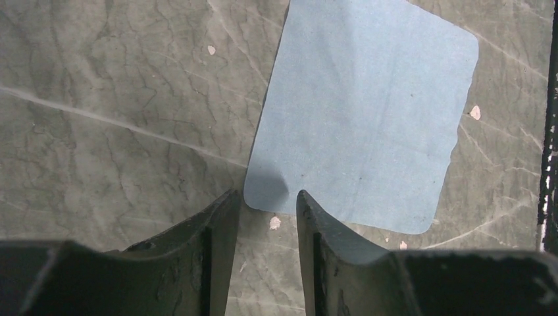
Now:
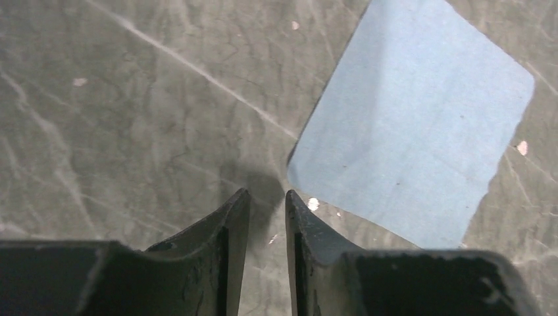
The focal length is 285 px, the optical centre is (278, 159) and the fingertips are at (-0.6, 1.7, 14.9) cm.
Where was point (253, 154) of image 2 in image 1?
[200, 192]
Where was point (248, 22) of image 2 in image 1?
[159, 59]
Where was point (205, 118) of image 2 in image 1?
[141, 170]
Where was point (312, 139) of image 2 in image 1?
[263, 156]
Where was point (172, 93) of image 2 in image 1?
[98, 154]
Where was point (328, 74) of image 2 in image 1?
[260, 91]
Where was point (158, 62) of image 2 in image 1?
[74, 126]
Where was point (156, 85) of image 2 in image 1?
[78, 151]
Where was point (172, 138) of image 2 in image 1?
[112, 199]
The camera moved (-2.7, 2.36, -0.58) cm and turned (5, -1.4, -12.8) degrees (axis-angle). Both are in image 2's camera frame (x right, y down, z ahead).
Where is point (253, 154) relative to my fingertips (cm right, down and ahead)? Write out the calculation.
Same point in image 1: (200, 192)
Lens distortion: small
With the camera's turn undone = (200, 192) rotated by (-5, 1.4, 12.8) degrees = (198, 199)
Disparity in x = 198 − 253 = -55 px
Pixels from centre = 198 − 278 = -80 px
Depth = (focal length × move right − pixels from centre × move ahead) ÷ disparity = (285 × (-2.7) − (-80) × (-0.58)) ÷ (-55) = (-769.5 − 46.4) ÷ (-55) = -815.9 ÷ (-55) = 14.8 cm
Right of the camera = (x − centre x) × depth ÷ focal length = (253 − 278) × 14.8 ÷ 285 = -1.3 cm
Down from the camera = (y − centre y) × depth ÷ focal length = (154 − 159) × 14.8 ÷ 285 = -0.3 cm
From the fingertips = (right, down, depth) − fingertips = (-1.3, -0.3, 14.8) − (-0.6, 1.7, 14.9) = (-0.7, -2.0, -0.1) cm
If I closed now, would that point be between the fingertips? maybe
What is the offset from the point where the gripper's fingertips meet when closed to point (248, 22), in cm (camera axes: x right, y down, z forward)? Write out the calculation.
Same point in image 1: (159, 59)
Lens distortion: small
With the camera's turn undone = (159, 59) rotated by (-5, 1.4, 12.8) degrees = (192, 65)
Disparity in x = 192 − 248 = -56 px
Pixels from centre = 192 − 278 = -86 px
Depth = (focal length × move right − pixels from centre × move ahead) ÷ disparity = (285 × (-2.7) − (-86) × (-0.58)) ÷ (-56) = (-769.5 − 49.88) ÷ (-56) = -819.38 ÷ (-56) = 14.6 cm
Right of the camera = (x − centre x) × depth ÷ focal length = (248 − 278) × 14.6 ÷ 285 = -1.5 cm
Down from the camera = (y − centre y) × depth ÷ focal length = (22 − 159) × 14.6 ÷ 285 = -7.0 cm
From the fingertips = (right, down, depth) − fingertips = (-1.5, -7.0, 14.6) − (-0.6, 1.7, 14.9) = (-0.9, -8.7, -0.3) cm
If I closed now, would that point be between the fingertips? no
